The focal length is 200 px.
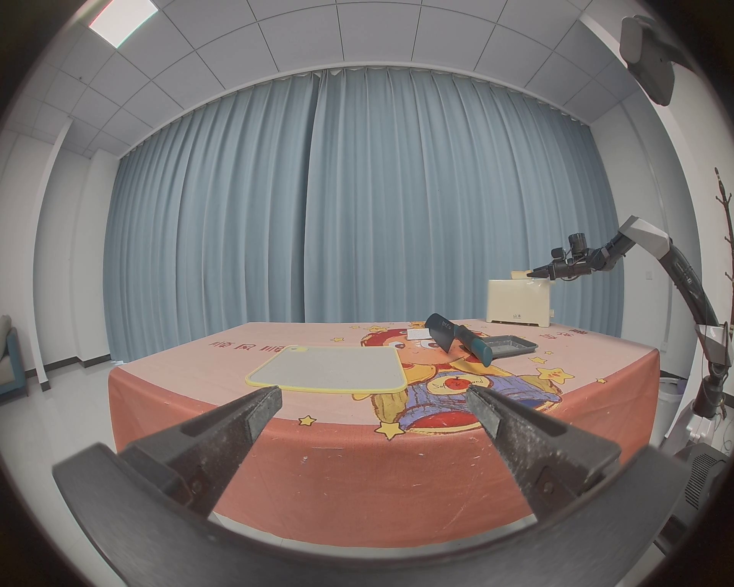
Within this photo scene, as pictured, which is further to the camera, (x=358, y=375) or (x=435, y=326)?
(x=435, y=326)

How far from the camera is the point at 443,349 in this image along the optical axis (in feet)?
1.31

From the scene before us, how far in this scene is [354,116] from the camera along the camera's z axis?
46.49 inches

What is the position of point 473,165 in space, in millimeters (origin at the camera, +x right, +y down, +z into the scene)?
(767, -913, 1162)

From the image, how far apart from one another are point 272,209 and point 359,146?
0.75 metres

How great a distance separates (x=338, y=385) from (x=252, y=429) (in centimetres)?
21.1

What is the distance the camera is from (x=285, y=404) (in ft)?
0.70

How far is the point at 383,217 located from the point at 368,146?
1.781 ft

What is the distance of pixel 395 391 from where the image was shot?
24.6 centimetres

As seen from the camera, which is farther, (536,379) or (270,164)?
(270,164)

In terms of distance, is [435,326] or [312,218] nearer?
[435,326]

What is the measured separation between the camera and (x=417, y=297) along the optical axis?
120.9 centimetres

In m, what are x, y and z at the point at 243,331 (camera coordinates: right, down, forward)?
(-0.412, 0.133, 0.588)

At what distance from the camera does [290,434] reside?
0.16m

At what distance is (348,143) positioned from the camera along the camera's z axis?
46.77 inches

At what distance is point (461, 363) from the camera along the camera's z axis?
32.9 centimetres

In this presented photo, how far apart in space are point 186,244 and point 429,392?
1.94 m

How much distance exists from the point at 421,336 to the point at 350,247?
34.53 inches

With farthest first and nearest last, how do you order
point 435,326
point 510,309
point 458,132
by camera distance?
1. point 458,132
2. point 510,309
3. point 435,326

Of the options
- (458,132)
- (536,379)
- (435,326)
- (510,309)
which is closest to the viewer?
(536,379)

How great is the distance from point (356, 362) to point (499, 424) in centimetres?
30.8

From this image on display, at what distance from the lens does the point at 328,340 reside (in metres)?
0.50

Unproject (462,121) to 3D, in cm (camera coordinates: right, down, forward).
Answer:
(74.7, -133.3, 114.6)
